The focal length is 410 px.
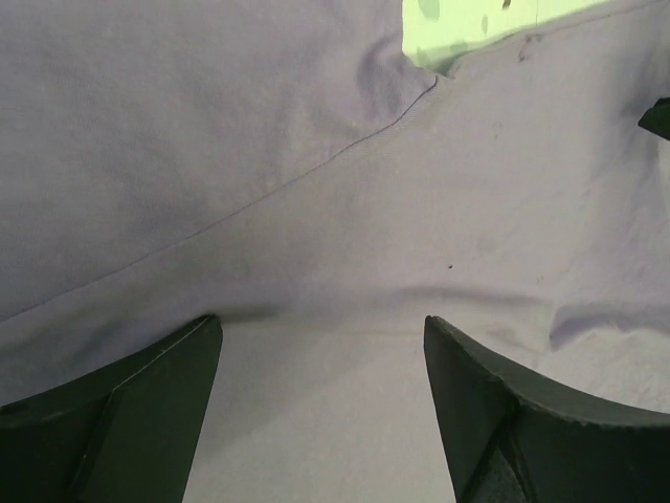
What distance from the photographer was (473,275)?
249 mm

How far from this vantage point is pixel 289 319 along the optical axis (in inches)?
6.74

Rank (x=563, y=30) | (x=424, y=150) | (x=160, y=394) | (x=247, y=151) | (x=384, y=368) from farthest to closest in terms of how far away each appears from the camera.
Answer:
1. (x=563, y=30)
2. (x=384, y=368)
3. (x=424, y=150)
4. (x=247, y=151)
5. (x=160, y=394)

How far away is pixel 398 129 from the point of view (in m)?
0.18

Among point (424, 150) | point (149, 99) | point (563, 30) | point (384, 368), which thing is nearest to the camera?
point (149, 99)

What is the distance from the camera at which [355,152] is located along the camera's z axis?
0.17m

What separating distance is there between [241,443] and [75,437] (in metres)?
0.12

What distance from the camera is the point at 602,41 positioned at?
0.921 feet

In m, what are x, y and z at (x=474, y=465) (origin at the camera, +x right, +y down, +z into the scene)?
(0.031, 0.048, 0.093)

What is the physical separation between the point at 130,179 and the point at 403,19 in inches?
5.02

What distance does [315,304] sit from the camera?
178mm

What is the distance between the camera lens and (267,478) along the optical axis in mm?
185

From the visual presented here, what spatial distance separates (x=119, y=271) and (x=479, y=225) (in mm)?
191

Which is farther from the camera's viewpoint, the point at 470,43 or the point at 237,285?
the point at 470,43

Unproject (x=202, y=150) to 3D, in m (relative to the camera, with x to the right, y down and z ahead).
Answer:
(-0.046, -0.034, 0.133)

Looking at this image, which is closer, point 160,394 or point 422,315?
point 160,394

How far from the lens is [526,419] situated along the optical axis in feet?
0.22

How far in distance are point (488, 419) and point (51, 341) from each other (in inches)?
4.79

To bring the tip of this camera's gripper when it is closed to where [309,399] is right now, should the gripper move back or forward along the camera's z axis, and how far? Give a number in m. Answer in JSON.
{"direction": "forward", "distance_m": 0.041}

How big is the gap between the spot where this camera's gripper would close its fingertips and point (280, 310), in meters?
0.03

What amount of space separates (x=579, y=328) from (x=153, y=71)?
39.8 centimetres

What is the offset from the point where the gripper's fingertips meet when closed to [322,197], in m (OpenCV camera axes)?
(0.000, -0.048, 0.018)

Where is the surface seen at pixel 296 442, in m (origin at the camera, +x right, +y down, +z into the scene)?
(-0.021, 0.088, 0.191)

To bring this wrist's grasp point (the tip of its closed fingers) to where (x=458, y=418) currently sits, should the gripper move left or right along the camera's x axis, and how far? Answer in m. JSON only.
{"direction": "right", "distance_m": 0.038}

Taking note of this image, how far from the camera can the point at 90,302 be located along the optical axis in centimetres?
12.3

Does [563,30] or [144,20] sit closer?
[144,20]

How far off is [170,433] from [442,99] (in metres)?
0.18
